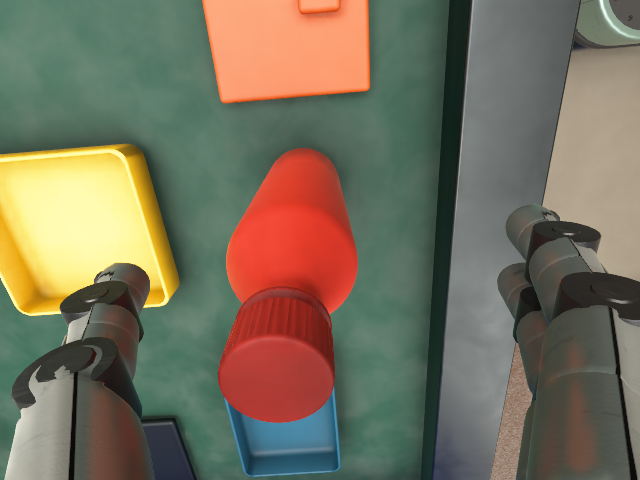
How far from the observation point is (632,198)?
1016mm

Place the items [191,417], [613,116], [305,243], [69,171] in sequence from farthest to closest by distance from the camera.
[613,116], [191,417], [69,171], [305,243]

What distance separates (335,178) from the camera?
7.92 inches

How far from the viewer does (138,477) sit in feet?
0.18

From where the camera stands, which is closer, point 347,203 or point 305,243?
point 305,243

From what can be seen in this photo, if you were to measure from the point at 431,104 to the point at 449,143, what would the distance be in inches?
1.24

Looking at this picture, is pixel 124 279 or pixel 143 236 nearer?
pixel 124 279

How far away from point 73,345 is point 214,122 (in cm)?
19.0

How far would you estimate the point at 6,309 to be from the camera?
29.9cm

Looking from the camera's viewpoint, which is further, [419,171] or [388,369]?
[388,369]

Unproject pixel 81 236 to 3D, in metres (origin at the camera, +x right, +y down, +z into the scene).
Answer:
(-0.186, -0.003, 0.266)

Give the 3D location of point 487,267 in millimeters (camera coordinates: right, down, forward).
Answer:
(121, 20, 246)

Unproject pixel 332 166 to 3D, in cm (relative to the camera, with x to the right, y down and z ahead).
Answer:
(0.8, -5.0, 23.1)

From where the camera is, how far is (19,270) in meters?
0.27

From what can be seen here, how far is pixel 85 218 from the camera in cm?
26.0

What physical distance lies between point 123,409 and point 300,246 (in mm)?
63

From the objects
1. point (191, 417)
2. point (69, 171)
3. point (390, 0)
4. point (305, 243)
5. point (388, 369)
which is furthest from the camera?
point (191, 417)

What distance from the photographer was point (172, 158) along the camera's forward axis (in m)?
0.25

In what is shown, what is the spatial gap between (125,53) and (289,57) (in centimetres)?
10.7

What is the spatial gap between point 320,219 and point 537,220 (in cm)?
7.0

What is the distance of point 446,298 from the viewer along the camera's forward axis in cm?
25.8

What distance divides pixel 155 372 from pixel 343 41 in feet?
1.07

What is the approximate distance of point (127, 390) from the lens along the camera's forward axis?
8.0cm
